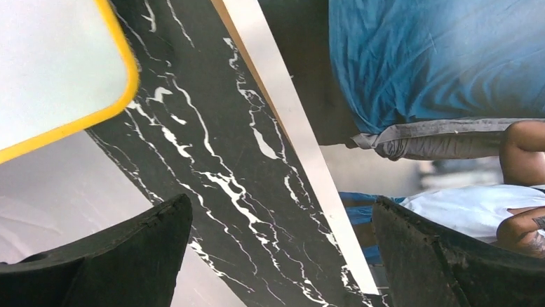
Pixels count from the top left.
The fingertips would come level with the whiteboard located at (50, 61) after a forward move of 4.8 centimeters.
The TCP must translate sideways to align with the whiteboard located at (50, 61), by 11.2 centimeters left.
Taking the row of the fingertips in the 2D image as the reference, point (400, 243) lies below it.
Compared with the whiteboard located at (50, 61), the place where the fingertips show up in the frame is lower.
